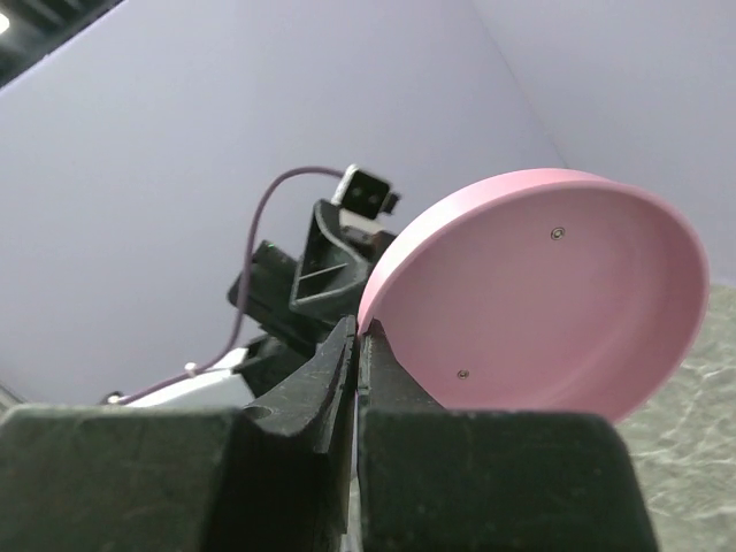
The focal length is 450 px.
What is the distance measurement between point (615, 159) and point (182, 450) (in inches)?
33.06

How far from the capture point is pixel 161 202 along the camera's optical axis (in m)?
0.737

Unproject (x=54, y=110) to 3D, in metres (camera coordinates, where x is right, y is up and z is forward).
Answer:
(-0.489, 0.247, 0.679)

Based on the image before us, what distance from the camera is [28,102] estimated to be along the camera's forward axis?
0.670m

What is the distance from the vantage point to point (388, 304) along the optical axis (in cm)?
14.9

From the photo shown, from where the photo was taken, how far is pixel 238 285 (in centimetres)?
43.0

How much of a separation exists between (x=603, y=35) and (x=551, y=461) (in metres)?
0.715

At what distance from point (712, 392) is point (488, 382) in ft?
1.848

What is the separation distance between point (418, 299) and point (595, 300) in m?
0.065

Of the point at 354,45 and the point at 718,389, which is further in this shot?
the point at 354,45

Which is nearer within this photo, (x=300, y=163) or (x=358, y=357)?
(x=358, y=357)

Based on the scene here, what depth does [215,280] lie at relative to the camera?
0.780 meters

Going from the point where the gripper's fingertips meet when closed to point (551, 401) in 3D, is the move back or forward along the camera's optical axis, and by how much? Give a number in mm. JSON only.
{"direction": "forward", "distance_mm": 30}

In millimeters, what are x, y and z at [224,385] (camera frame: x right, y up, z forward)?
(-152, -112, 451)

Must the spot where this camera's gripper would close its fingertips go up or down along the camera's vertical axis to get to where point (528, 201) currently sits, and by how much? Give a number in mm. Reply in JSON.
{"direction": "up", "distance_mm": 40}

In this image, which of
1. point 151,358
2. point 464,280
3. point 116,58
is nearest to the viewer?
point 464,280

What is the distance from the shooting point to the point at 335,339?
12.1 centimetres

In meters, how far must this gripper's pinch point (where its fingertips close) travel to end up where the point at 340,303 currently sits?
0.165

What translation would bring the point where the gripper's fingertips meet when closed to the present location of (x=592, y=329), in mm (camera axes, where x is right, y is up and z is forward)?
(86, -2, 18)

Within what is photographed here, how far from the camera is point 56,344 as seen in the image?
74.5cm

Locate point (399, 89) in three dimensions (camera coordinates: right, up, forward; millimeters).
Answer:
(40, 320, 782)

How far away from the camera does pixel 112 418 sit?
0.034 metres

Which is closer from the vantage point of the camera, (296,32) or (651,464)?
(651,464)

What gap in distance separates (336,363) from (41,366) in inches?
33.79

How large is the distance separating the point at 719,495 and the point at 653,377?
46.3cm

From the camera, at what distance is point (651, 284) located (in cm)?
15.2

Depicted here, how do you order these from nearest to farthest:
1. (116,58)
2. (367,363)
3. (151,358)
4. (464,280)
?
(367,363) < (464,280) < (116,58) < (151,358)
